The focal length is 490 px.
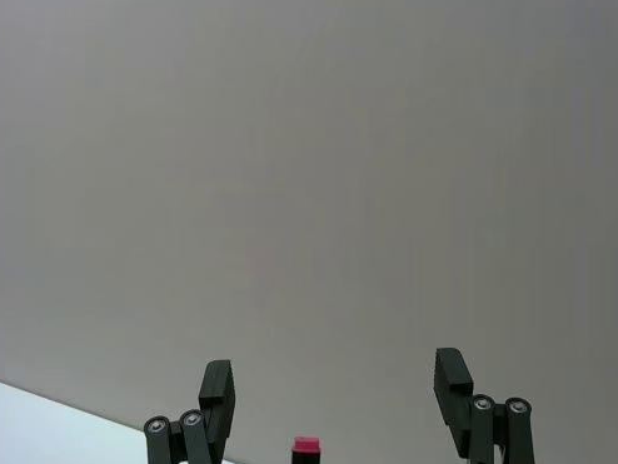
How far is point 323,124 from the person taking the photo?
0.330 metres

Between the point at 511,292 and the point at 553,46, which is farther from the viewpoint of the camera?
the point at 511,292

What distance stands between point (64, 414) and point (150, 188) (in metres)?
0.275

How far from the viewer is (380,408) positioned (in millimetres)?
354

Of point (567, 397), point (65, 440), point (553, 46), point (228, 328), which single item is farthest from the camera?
point (65, 440)

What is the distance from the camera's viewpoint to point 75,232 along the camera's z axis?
48.3cm

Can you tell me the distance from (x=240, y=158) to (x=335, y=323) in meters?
0.141

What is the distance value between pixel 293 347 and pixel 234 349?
0.196 feet

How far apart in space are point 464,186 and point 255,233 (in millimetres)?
161

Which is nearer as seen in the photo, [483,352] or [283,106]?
[483,352]

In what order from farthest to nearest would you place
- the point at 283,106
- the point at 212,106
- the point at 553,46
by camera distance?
the point at 212,106, the point at 283,106, the point at 553,46

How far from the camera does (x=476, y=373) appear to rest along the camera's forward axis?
31.2 cm

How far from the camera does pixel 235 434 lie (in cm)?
43.4

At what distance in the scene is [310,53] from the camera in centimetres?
32.2

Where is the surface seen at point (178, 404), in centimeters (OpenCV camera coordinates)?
(-12.2, 16.2, 46.4)

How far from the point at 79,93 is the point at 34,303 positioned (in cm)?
24.9

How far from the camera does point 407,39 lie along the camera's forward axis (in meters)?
0.290

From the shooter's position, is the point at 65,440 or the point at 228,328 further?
the point at 65,440

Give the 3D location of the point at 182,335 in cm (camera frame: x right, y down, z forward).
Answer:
(-11.3, 9.3, 44.2)

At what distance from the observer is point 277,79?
34.0 cm

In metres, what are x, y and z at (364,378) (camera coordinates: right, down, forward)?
(0.040, 0.106, 0.355)

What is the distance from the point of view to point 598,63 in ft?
0.800

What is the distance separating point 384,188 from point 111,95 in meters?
0.254
